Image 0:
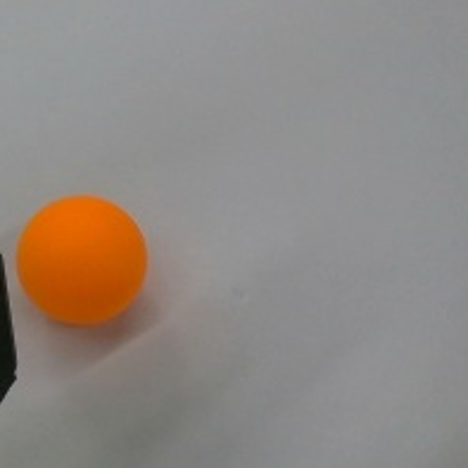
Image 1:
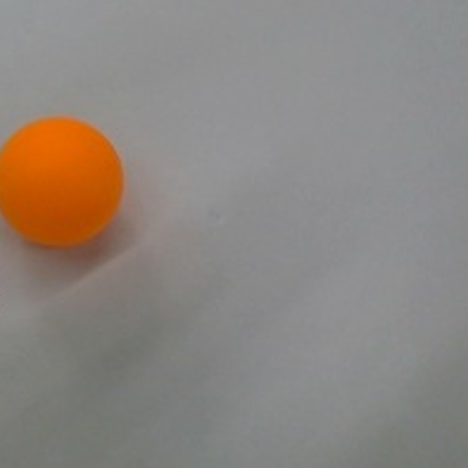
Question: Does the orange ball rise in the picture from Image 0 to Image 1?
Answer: yes

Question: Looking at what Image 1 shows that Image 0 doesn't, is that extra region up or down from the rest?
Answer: down

